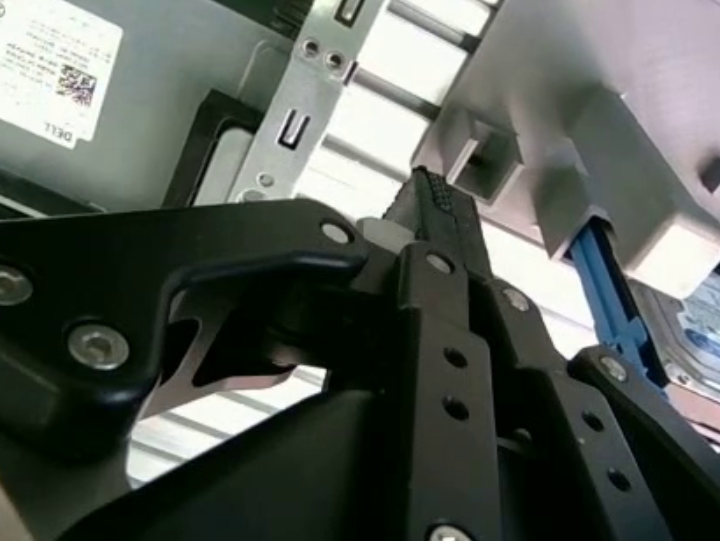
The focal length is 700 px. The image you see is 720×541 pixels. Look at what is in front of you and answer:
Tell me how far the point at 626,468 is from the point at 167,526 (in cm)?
5.5

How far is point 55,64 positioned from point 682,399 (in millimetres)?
236

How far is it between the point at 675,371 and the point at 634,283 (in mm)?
54

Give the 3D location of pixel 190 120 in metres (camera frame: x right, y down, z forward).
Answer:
(-0.049, -0.044, 0.203)

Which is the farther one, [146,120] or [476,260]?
[146,120]

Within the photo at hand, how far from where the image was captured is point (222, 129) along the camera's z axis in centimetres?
19.3

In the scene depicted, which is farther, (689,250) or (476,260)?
(689,250)

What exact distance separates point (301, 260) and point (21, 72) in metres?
0.14

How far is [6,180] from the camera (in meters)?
0.21

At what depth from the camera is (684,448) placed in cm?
10.0

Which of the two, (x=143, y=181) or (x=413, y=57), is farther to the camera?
(x=413, y=57)

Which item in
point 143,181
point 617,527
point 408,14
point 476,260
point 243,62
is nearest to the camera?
point 617,527

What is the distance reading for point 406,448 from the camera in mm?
73

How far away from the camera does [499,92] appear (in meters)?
0.35

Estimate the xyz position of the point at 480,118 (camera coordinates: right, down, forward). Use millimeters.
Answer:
(62, -78, 354)

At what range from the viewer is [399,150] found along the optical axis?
372mm

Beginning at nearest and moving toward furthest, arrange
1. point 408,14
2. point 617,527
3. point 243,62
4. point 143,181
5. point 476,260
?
point 617,527 → point 476,260 → point 243,62 → point 143,181 → point 408,14

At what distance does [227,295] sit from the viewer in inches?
3.89

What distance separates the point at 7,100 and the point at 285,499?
0.18 meters

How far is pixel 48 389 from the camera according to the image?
68 millimetres

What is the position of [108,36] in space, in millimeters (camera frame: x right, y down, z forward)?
(-69, -65, 192)

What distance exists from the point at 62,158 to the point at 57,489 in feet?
0.54

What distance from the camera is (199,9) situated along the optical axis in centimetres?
18.6
